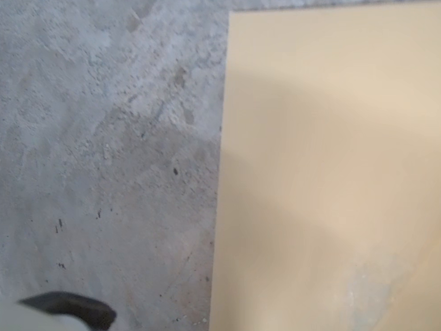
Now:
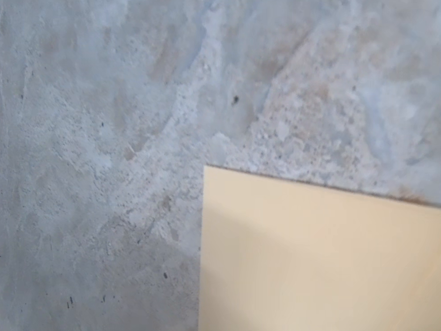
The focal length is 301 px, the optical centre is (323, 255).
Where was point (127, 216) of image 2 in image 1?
[129, 105]
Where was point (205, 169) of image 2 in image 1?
[231, 19]
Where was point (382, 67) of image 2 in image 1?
out of view
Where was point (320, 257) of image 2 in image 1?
[384, 108]
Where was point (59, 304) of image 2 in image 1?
[46, 229]
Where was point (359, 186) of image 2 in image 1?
out of view
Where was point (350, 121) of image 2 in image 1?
out of view
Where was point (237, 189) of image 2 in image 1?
[274, 39]
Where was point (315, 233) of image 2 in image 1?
[379, 76]
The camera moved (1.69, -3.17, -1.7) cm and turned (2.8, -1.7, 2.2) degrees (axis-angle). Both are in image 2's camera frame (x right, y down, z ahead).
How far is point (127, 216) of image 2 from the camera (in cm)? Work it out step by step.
Same point in image 1: (129, 105)
Lens distortion: small, but non-square pixels can throw off triangulation
Estimated depth ≈ 15.1 cm
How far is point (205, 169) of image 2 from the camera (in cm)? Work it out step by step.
Same point in image 1: (231, 19)
Lens distortion: small, but non-square pixels can throw off triangulation
Estimated depth ≈ 11.5 cm
